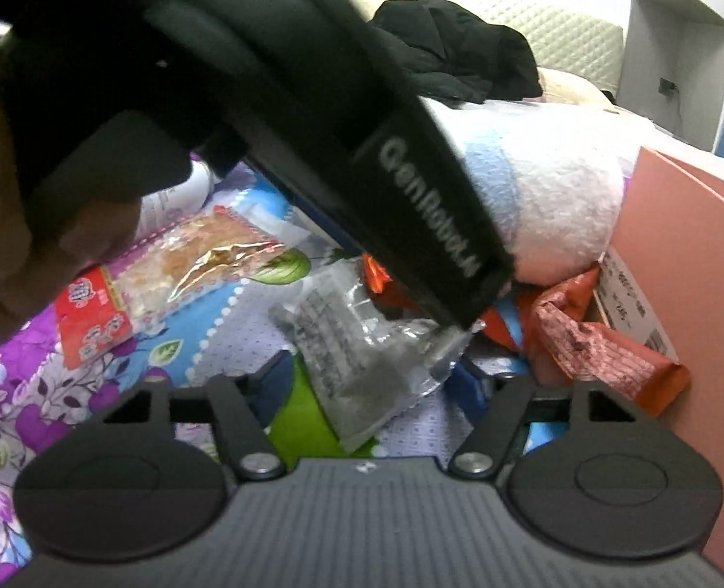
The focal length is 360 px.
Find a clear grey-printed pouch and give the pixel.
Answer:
[357, 360]

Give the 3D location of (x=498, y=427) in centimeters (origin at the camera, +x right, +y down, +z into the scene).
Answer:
(2.9, 2.9, 6.9)

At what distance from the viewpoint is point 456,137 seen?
0.21 metres

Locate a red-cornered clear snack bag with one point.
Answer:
(166,282)

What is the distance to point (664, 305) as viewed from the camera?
109 mm

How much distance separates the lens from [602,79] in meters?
1.27

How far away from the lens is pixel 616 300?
0.15 m

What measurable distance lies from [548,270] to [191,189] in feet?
0.89

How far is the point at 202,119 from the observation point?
59 millimetres

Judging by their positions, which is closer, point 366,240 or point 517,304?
point 366,240

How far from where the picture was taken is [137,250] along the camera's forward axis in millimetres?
241

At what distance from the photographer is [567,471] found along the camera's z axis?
0.165ft

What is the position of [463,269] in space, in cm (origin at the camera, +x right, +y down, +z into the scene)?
(2.3, -0.5, 8.0)

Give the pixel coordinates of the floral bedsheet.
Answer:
(29, 385)

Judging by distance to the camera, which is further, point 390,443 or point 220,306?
point 220,306

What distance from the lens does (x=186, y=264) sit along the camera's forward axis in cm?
22.7

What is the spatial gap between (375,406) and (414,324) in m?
0.04

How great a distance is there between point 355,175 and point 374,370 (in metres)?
0.10

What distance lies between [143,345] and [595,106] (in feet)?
3.64

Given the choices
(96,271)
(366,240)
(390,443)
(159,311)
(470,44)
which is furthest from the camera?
(470,44)
